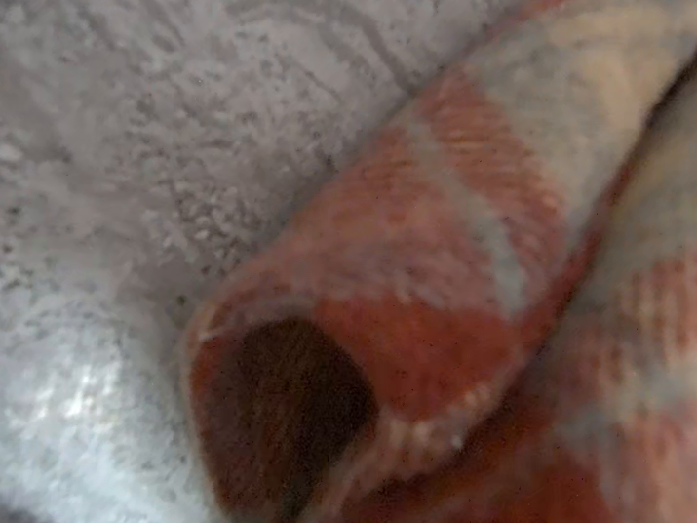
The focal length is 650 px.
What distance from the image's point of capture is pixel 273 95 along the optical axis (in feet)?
0.286

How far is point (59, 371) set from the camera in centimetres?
8.5

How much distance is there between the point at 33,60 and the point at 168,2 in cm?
1.6

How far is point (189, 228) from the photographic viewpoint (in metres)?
0.088

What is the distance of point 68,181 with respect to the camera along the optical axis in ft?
0.250

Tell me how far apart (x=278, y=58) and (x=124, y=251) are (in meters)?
0.031

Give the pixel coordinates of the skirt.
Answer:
(674, 222)

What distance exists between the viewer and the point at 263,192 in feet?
0.303

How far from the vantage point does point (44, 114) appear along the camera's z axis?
7.2cm

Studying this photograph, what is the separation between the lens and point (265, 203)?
93mm

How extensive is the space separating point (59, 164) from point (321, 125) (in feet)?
0.118

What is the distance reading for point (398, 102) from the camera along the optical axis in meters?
0.100

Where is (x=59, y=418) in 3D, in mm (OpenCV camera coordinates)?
(-39, 19, 88)

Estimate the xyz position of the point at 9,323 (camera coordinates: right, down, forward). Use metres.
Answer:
(-0.041, 0.007, 0.079)
